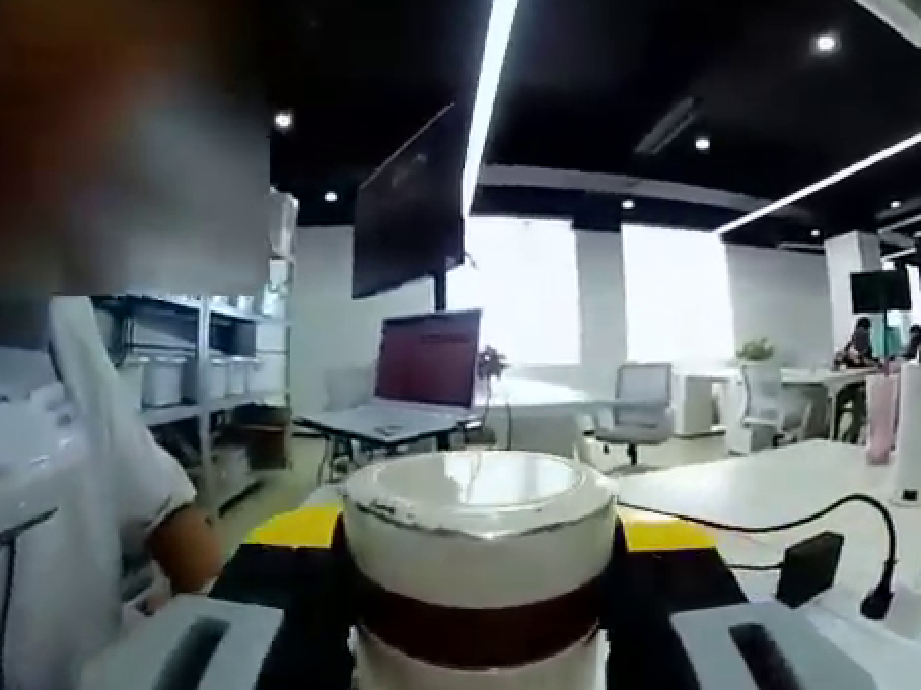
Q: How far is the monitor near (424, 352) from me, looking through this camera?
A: 101.5 cm
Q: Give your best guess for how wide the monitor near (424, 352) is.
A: 21.6 cm
